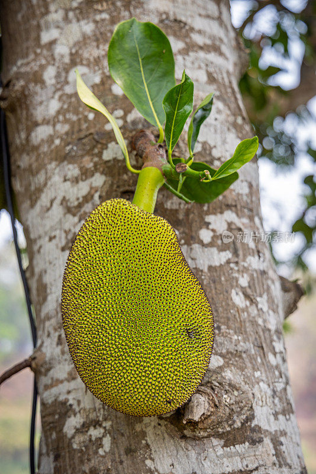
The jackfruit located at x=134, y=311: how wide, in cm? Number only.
17
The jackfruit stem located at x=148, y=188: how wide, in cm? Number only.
3
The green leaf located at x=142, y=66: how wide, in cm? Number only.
9
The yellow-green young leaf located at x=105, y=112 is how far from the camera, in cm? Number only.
86
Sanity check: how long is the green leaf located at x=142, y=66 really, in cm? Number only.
15
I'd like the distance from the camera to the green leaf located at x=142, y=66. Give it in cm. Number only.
90
